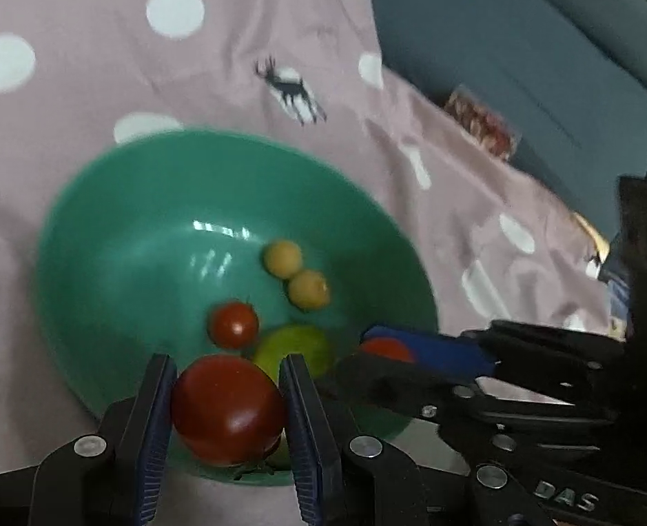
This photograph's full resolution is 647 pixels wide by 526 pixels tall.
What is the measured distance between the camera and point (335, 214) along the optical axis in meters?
0.288

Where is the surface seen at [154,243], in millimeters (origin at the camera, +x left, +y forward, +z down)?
(110, 261, -13)

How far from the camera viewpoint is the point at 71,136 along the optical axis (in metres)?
0.304

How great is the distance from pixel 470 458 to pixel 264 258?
0.209 metres

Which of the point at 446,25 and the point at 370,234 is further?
the point at 446,25

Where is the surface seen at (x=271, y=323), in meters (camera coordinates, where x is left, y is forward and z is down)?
(0.034, 0.276, 0.040)

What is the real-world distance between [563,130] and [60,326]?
73.0 centimetres

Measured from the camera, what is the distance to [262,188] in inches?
11.22

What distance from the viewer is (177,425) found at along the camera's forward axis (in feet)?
0.338

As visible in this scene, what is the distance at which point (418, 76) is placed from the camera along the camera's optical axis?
2.009ft

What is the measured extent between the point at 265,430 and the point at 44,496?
60 millimetres

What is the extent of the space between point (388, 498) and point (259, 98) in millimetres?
448

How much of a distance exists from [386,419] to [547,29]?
0.770 m

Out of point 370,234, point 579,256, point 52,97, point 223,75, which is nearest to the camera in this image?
point 370,234

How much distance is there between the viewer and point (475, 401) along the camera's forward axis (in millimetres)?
130

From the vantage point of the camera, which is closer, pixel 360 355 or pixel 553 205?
pixel 360 355

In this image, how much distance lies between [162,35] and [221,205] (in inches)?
10.43

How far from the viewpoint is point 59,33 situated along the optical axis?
1.093 feet

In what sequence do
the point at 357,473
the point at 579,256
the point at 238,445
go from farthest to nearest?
the point at 579,256 → the point at 238,445 → the point at 357,473

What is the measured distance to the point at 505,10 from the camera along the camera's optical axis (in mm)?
620

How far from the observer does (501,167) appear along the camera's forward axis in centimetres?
58.2

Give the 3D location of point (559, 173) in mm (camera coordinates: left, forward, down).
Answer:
(-388, 601, -137)

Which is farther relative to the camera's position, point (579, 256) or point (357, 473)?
point (579, 256)
